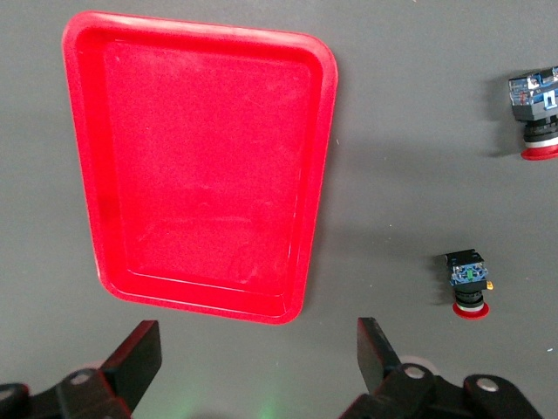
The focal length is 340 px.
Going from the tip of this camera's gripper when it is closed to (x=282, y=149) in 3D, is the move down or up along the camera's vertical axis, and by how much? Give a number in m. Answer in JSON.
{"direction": "up", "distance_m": 0.131}

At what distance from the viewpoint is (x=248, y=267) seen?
1.428 ft

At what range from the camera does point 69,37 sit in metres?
0.314

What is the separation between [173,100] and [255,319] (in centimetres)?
28.0

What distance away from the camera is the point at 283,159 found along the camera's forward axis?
370 mm

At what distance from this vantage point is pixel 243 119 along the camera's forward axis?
0.358 metres

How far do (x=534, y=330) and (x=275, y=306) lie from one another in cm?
33.2

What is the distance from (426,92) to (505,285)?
255 mm

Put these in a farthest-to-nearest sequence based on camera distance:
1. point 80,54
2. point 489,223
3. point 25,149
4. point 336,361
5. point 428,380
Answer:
point 336,361 → point 25,149 → point 489,223 → point 80,54 → point 428,380

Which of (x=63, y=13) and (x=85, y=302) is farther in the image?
(x=85, y=302)

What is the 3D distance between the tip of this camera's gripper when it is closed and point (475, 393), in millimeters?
96

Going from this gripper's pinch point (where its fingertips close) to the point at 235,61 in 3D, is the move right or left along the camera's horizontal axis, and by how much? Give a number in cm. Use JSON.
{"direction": "left", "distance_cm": 3.5}

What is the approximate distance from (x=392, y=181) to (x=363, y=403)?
0.312m

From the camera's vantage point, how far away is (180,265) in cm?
44.7

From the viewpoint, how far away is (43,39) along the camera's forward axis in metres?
0.347

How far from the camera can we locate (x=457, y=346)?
1.482 ft

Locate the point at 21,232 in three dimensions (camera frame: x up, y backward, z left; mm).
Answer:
(-26, -453, 353)

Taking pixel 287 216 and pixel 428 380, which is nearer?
pixel 428 380

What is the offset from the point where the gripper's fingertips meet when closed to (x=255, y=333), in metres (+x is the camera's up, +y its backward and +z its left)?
(-0.108, -0.317, 0.026)

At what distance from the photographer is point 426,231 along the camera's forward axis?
0.389 m

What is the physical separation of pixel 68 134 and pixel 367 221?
14.18 inches

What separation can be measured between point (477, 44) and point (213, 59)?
0.250 m

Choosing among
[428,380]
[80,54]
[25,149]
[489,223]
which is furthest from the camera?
[25,149]

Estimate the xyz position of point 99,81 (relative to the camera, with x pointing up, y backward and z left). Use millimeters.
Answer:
(137, -350, 190)

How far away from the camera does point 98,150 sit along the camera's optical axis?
372mm

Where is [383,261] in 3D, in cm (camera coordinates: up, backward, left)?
(-5.9, -41.1, -12.3)

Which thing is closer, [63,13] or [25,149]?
[63,13]
